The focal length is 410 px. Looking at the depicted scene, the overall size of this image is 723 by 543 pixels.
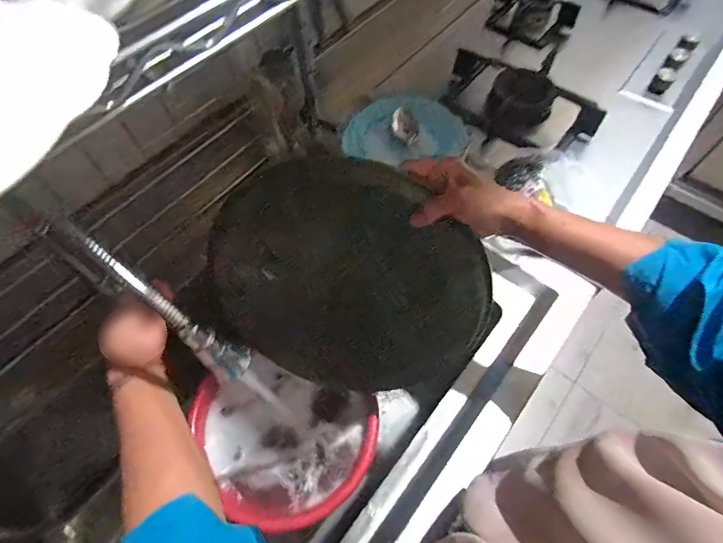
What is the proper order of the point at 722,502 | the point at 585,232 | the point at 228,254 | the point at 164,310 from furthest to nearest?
the point at 228,254 > the point at 585,232 > the point at 164,310 > the point at 722,502

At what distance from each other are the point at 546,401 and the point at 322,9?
4.284 feet

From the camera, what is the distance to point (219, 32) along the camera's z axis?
0.21m

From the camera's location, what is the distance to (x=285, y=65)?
0.53m

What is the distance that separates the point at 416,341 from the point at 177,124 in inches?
18.12

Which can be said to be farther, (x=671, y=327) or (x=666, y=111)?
(x=666, y=111)

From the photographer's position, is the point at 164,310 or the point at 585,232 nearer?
the point at 164,310

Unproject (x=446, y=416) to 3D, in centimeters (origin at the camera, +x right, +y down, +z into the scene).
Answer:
(10.9, 18.7, 52.9)

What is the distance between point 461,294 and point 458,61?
18.39 inches

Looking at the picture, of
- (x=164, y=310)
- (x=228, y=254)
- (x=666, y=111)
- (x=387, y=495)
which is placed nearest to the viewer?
(x=164, y=310)

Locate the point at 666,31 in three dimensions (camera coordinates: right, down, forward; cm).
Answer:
(66.5, -52.2, 89.6)

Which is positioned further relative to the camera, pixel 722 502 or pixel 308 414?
pixel 308 414

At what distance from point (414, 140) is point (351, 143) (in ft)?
0.35

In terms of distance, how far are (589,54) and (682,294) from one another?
732mm

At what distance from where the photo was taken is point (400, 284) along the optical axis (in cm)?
63.6

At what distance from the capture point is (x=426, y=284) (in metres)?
0.62

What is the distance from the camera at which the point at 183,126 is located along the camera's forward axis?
0.54 metres

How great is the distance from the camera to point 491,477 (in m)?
0.42

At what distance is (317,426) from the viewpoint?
2.139 ft

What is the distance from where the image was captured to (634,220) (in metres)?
0.76

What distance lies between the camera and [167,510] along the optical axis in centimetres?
31.0

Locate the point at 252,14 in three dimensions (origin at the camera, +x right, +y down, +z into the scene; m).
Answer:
(-0.059, -0.139, 0.223)

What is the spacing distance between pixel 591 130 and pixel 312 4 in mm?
511
